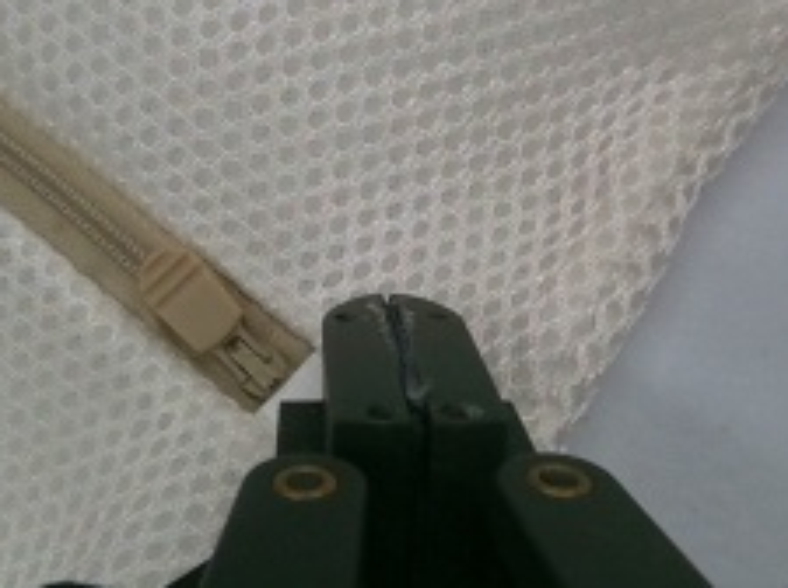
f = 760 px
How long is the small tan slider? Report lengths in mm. I make the small tan slider about 15 mm.
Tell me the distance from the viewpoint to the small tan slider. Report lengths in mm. It's roughly 103 mm from the lens.
